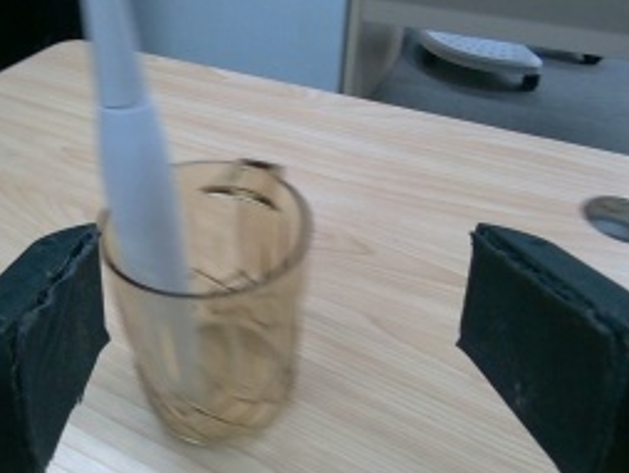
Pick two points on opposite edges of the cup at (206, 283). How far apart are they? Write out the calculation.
Actual span ≈ 12.0 cm
Endpoints: (206, 162), (206, 442)
Apparent span = 442 − 162 = 280 px
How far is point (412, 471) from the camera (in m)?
0.223
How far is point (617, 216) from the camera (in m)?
0.347
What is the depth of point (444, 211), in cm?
35.3
